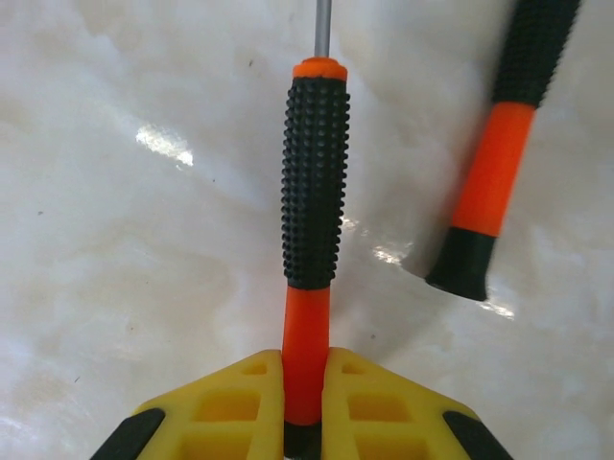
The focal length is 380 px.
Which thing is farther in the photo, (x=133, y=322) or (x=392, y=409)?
(x=133, y=322)

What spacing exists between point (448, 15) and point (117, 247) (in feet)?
0.328

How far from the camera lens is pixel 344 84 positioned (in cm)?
7.2

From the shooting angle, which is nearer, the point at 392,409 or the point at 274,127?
the point at 392,409

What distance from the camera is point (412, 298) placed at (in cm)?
10.4

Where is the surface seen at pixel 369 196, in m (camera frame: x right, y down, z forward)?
(0.018, -0.009, 0.098)

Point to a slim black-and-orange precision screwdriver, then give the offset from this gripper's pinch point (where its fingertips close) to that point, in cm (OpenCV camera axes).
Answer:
(314, 192), offset (0.2, -4.2, -2.2)

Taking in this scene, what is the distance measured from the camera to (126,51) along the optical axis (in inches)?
3.36

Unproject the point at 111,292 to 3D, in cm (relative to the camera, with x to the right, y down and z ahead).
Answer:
(-4.7, 1.5, 9.3)

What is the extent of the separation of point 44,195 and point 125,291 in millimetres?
29

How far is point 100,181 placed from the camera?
0.089m

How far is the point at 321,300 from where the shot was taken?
79 mm

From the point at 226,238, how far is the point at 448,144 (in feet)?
0.204

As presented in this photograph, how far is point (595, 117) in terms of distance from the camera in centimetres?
10.3

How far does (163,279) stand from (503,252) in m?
0.092

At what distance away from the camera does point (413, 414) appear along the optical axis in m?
0.064

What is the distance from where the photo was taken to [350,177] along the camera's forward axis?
3.80 inches
